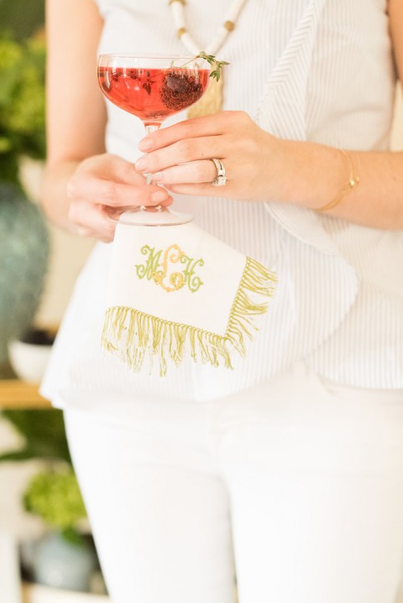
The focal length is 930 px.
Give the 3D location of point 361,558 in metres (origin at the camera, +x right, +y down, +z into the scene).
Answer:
(0.18, 0.29, 1.07)

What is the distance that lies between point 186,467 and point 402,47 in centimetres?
54

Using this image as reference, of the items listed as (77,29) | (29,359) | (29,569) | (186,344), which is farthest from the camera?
(29,569)

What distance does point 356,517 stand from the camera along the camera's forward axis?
1054mm

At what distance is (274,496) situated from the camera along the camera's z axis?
41.7 inches

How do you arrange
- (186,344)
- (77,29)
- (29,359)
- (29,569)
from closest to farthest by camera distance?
(186,344) < (77,29) < (29,359) < (29,569)

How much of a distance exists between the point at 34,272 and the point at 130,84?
985 millimetres

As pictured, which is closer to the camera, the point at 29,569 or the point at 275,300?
the point at 275,300

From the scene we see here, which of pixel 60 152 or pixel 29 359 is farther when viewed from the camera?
pixel 29 359

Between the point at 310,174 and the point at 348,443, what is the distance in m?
0.30

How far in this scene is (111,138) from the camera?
3.81ft

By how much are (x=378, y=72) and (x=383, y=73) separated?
0.04ft

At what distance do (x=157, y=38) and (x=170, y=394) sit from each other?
42 cm

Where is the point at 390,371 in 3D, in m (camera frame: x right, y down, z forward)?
(0.21, 0.08, 1.03)

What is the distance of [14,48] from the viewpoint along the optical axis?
178 cm

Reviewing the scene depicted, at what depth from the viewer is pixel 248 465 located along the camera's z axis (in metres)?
1.05

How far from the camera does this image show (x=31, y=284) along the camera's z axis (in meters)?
1.82

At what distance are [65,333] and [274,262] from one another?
0.29m

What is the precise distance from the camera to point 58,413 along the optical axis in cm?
205

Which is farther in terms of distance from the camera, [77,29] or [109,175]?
[77,29]

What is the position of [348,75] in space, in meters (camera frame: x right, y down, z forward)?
(0.17, -0.26, 1.05)

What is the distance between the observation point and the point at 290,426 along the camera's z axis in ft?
3.41

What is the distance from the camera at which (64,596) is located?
203 centimetres
